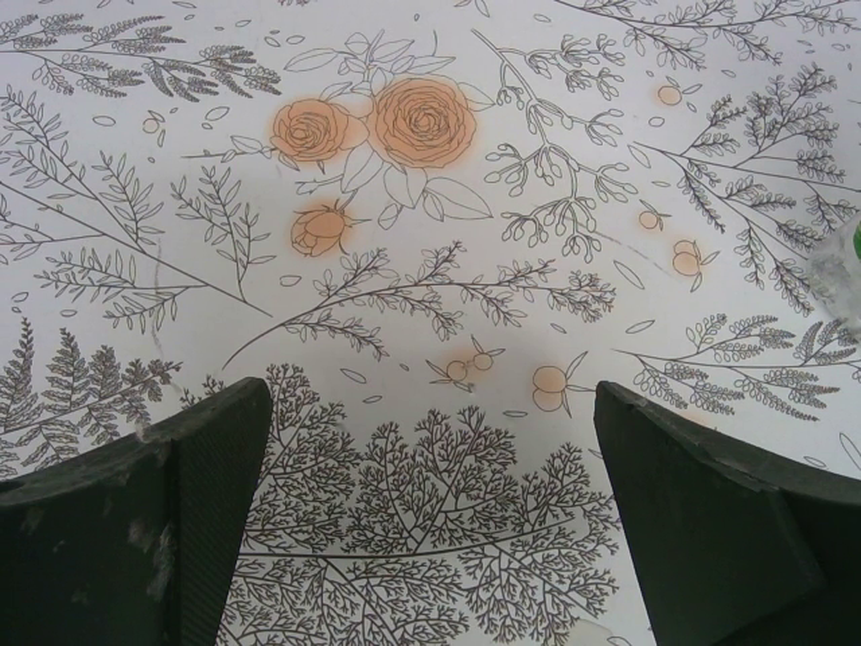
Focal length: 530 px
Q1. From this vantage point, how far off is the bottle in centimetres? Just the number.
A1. 17.4

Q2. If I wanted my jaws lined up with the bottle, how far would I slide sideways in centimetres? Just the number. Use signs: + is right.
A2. +13.5

